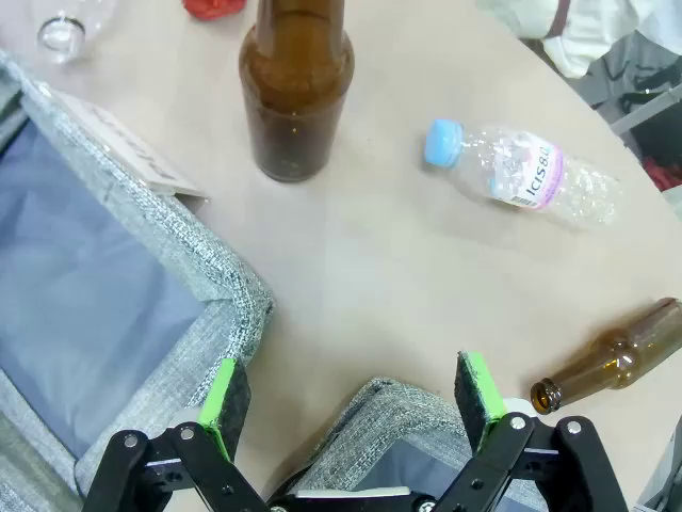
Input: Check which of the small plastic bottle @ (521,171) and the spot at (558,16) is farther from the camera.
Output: The spot at (558,16).
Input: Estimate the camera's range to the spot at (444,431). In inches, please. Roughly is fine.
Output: 10 inches.
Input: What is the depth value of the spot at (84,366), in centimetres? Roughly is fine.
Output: 22 centimetres.
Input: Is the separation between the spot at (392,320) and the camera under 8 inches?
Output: No.
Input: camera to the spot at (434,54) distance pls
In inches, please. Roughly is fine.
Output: 12 inches.
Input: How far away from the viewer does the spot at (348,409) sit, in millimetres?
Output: 241 millimetres.
